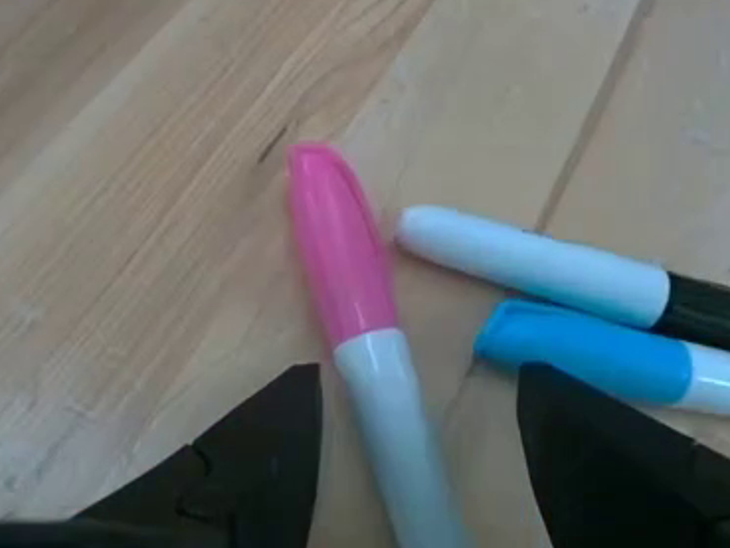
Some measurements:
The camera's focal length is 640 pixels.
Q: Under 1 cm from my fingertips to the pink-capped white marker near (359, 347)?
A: No
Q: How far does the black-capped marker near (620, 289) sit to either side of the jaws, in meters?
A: 0.03 m to the right
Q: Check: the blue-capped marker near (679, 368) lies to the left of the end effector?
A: No
